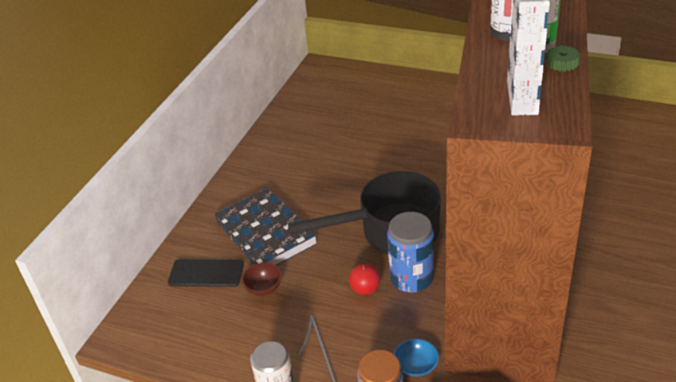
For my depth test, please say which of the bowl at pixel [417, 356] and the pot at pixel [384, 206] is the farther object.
The pot
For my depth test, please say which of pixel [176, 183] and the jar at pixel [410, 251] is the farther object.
Pixel [176, 183]
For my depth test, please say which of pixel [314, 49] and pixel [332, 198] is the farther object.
Pixel [314, 49]
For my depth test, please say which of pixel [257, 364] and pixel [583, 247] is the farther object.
Pixel [583, 247]
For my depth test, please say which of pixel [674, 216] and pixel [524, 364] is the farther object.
Pixel [674, 216]
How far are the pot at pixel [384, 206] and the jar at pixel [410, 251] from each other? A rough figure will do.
0.3 m
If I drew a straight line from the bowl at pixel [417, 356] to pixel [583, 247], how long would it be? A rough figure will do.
0.4 m
